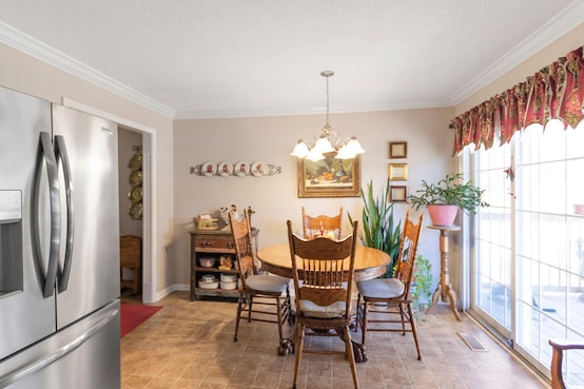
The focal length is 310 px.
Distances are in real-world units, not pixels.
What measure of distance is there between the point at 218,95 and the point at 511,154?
2830 millimetres

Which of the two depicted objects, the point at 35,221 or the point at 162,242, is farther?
the point at 162,242

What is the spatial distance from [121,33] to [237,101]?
5.61ft

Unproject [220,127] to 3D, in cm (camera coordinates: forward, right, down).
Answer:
(406, -95, -89)

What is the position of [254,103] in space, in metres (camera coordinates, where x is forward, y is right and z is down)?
(3.70, -0.46, -1.09)

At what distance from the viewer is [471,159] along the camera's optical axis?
3.46 meters

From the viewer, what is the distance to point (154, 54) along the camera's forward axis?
7.52ft

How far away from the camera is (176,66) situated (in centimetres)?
255

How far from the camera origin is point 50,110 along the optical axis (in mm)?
1268

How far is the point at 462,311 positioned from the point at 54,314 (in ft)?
12.2

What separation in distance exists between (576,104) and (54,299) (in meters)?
2.80

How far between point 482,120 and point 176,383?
3.30m

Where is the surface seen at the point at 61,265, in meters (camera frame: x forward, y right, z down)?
(1.32, -1.01, 0.31)

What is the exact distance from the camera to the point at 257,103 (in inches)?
146

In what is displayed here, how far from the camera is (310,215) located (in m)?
3.94

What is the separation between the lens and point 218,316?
3304 mm

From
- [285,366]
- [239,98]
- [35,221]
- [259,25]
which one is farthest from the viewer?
[239,98]

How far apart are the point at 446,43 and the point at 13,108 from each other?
8.30 ft

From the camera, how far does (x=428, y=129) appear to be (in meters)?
3.76

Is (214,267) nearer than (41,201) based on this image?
No

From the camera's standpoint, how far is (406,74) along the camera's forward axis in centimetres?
282

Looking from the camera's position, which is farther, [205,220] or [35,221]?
[205,220]

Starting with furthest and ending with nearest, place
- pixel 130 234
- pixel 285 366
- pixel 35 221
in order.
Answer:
pixel 130 234, pixel 285 366, pixel 35 221
